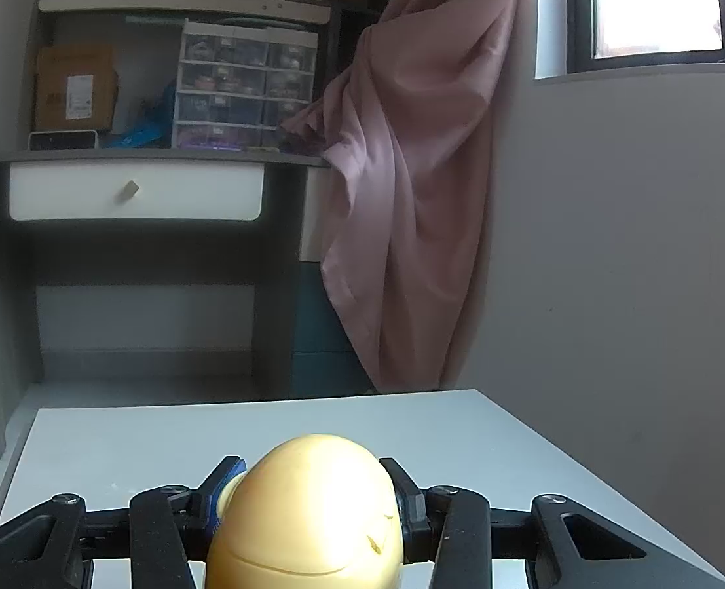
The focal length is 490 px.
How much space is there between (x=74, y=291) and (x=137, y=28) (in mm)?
911

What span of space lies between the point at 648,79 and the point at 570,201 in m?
0.31

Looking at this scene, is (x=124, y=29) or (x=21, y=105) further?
(x=124, y=29)

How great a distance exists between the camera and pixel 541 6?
99.2cm

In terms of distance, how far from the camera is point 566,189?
3.122ft

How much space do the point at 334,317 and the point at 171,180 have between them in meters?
0.52

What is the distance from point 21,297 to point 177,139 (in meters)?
0.69

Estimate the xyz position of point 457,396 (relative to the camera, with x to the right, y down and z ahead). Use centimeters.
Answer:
(10.1, 10.5, 50.5)

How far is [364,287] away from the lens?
3.909ft

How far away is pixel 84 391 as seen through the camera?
1.43 m

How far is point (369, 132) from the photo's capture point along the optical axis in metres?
1.20

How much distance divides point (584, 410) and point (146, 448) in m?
0.82

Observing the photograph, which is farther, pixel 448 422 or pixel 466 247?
pixel 466 247

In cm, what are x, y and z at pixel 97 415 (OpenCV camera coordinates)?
(-22.2, 9.7, 36.3)

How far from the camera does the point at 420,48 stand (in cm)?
113.5

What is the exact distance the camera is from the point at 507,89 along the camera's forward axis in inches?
43.39

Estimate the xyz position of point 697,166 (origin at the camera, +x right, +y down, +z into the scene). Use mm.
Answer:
(563, -233, 672)

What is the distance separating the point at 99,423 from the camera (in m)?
0.35

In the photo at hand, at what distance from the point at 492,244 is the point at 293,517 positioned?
113.7 cm

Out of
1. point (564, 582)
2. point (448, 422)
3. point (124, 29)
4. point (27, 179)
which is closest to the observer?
point (564, 582)

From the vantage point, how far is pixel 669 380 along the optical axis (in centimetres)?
71.4

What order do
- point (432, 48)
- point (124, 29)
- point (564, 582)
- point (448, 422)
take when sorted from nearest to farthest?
point (564, 582), point (448, 422), point (432, 48), point (124, 29)
